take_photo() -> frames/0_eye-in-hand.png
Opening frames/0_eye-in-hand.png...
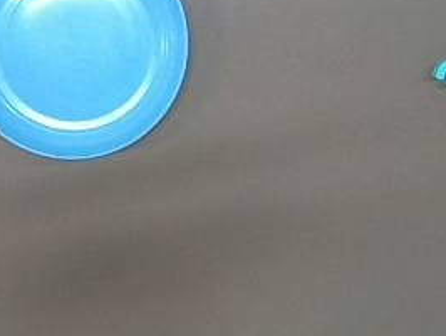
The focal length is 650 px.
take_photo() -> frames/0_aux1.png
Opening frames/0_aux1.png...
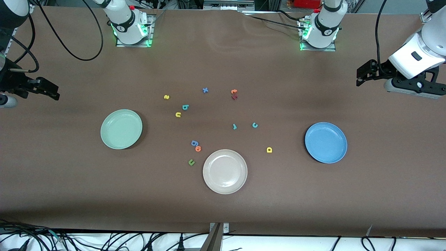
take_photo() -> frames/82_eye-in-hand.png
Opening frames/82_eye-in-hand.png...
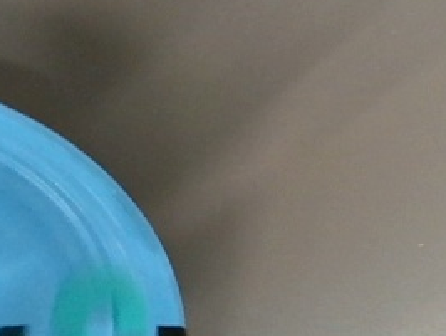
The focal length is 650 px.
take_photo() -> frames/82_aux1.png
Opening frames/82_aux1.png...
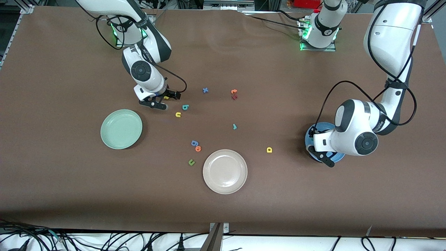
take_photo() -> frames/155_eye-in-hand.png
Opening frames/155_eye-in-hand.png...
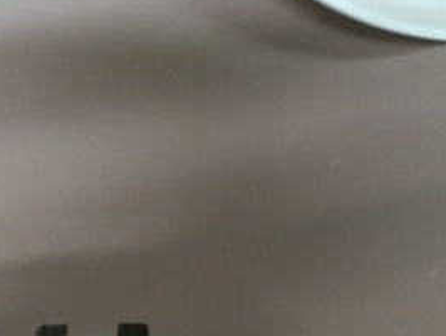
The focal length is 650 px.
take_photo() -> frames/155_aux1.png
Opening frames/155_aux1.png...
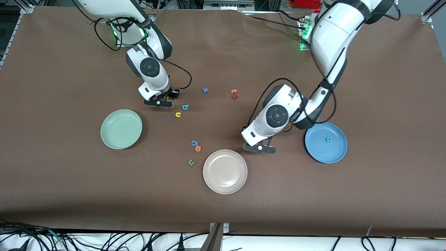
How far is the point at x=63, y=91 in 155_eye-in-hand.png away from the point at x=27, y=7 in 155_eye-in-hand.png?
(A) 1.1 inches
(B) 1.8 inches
(A) 1.1 inches

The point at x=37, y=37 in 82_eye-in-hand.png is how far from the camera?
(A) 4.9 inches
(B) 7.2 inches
(B) 7.2 inches

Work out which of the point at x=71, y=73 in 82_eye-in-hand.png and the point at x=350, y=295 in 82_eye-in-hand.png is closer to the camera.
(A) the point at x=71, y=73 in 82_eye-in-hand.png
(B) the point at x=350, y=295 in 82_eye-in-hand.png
(A) the point at x=71, y=73 in 82_eye-in-hand.png

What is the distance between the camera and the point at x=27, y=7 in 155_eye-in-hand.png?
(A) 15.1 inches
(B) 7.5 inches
(B) 7.5 inches

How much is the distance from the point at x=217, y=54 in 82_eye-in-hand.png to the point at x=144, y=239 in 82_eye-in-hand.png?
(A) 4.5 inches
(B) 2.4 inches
(B) 2.4 inches

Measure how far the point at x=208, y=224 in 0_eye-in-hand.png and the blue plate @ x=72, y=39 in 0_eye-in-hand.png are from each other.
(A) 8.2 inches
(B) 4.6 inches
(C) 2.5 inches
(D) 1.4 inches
(A) 8.2 inches

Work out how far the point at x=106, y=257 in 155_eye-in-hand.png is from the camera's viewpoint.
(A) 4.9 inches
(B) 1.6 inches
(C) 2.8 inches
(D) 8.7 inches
(D) 8.7 inches

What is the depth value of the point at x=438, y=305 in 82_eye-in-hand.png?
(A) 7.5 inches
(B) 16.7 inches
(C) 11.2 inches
(C) 11.2 inches

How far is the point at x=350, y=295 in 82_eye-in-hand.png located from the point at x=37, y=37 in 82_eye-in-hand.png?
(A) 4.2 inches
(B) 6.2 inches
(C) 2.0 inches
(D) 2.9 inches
(B) 6.2 inches

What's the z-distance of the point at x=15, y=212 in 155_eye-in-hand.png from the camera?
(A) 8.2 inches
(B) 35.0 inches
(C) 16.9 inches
(A) 8.2 inches

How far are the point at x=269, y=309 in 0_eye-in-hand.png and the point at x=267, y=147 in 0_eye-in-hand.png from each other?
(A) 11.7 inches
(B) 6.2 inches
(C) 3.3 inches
(B) 6.2 inches

